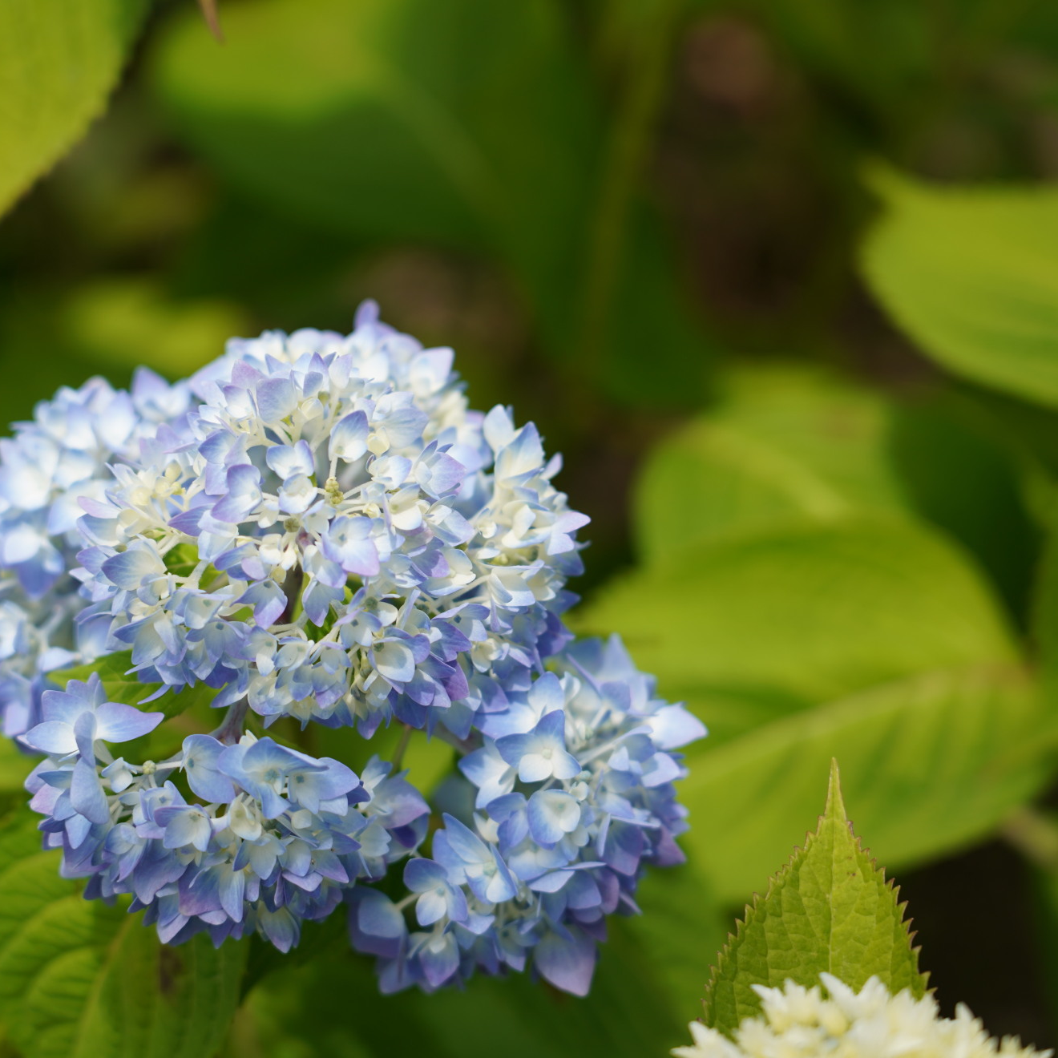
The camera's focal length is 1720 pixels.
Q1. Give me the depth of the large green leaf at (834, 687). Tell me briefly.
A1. Depth: 520mm.

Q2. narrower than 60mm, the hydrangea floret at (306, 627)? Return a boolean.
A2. False

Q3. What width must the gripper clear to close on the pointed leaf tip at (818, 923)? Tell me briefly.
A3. I'd say 47mm.

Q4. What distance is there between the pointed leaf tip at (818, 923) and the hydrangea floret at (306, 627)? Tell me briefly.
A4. Roughly 121mm.

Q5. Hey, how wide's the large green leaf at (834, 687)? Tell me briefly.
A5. Around 119mm, I'd say.

